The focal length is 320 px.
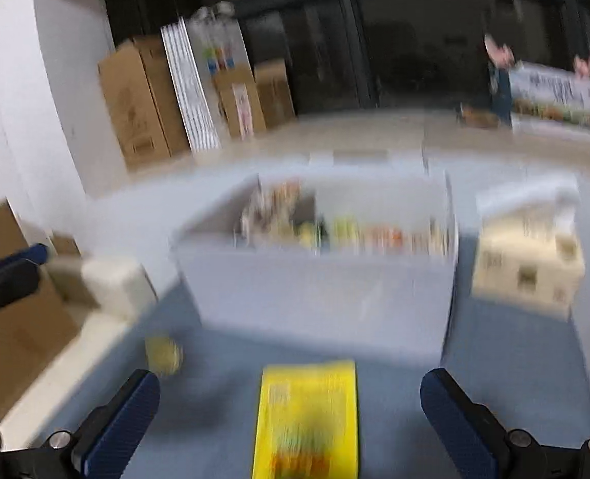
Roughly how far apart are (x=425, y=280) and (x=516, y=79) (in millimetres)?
631

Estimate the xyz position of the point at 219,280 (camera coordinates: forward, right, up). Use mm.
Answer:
(321, -79, -43)

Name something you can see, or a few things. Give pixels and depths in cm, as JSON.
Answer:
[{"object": "yellow snack packet", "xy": [308, 435], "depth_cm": 20.8}, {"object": "small yellow snack", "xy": [163, 355], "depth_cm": 31.1}, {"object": "desk", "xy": [472, 358], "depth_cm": 25.4}, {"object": "white bin", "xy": [323, 286], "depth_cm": 26.8}, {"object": "cream carton", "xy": [529, 255], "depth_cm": 26.5}]

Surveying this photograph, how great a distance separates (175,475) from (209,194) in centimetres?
51.9

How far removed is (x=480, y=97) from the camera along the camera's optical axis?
764mm

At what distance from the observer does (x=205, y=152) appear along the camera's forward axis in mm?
780

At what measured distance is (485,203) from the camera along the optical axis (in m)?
0.293

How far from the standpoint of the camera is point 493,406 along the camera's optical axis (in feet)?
0.668

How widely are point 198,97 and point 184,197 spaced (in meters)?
0.353

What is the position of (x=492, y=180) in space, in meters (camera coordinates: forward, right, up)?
(0.394, 0.289, 0.096)

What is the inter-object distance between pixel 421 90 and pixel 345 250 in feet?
2.764

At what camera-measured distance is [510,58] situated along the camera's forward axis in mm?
604

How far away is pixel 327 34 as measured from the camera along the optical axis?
0.856 meters

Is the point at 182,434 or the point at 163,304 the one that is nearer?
the point at 182,434

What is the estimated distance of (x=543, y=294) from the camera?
10.54 inches

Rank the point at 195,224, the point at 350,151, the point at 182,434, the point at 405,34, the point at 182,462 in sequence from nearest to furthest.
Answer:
the point at 182,462, the point at 182,434, the point at 195,224, the point at 350,151, the point at 405,34

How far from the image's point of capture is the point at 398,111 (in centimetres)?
87.1

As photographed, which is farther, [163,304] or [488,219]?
[163,304]
